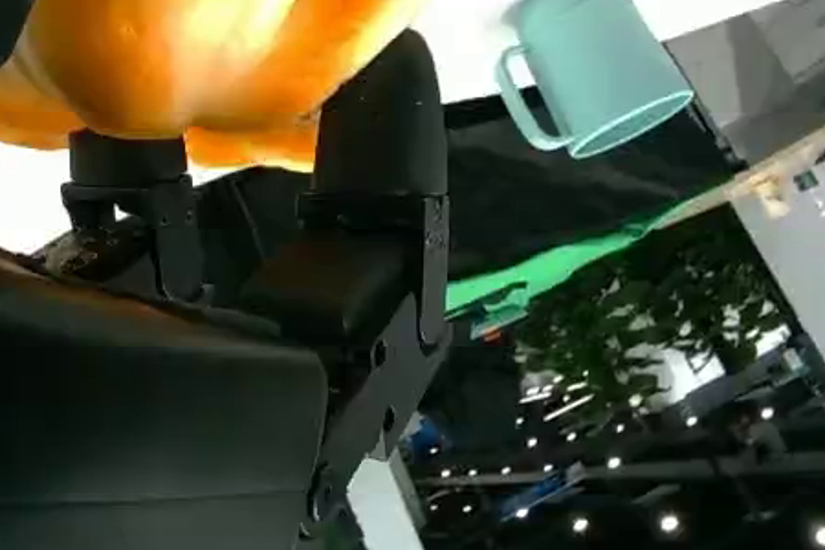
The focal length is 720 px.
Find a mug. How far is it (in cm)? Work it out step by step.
Position in the image: (609, 83)
Endpoints: (510, 115), (646, 24)
Span in the image = √((646 - 510)² + (115 - 24)²) = 164 px
Actual span ≈ 9.2 cm
Depth = focal length · actual span / span in the image = 720 · 9.2 / 164 = 40.4 cm
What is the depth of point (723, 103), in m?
1.828
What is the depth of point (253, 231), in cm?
85.2
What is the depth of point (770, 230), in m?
2.361
